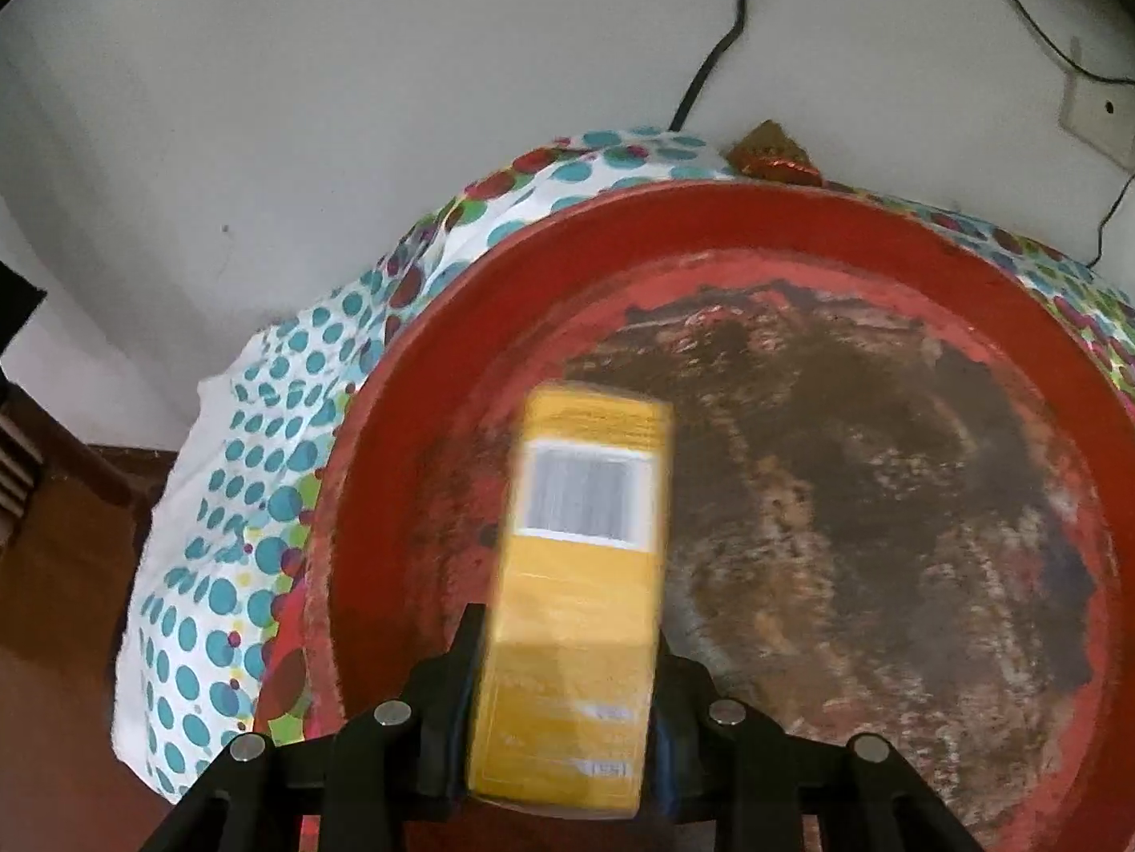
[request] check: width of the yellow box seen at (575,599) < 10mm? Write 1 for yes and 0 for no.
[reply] 0
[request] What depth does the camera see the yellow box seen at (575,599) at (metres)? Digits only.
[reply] 0.087
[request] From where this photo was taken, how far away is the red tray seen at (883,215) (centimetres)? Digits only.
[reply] 17.4
